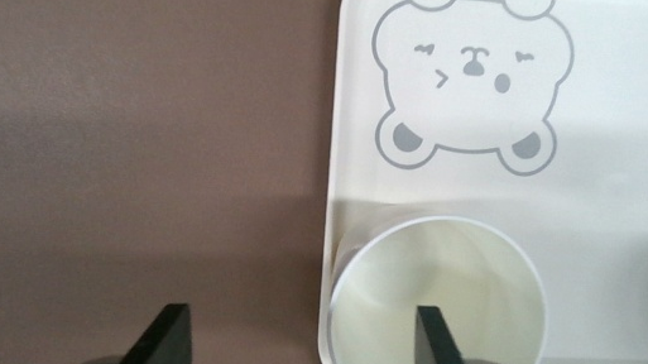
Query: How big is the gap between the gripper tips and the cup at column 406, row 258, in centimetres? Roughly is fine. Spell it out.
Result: nine centimetres
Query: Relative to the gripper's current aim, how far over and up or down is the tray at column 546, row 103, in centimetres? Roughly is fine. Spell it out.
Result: right by twelve centimetres; up by eight centimetres
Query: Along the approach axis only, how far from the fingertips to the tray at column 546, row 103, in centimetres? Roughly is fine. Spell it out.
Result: nine centimetres
